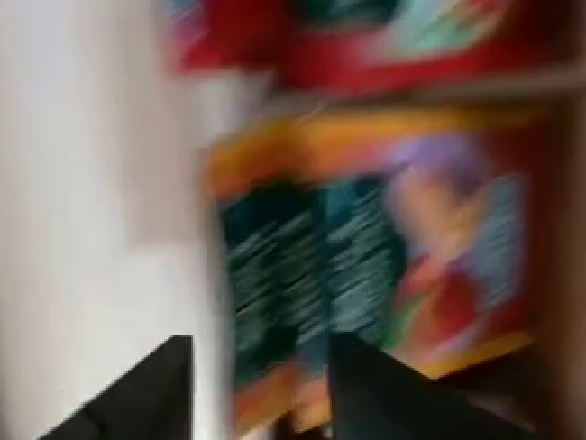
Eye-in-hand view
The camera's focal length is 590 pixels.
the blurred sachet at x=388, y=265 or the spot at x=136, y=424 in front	the spot at x=136, y=424
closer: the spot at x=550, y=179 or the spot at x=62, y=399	the spot at x=550, y=179
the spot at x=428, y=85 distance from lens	118 millimetres
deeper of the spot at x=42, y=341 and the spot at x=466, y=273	the spot at x=42, y=341
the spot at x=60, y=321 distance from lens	205 millimetres
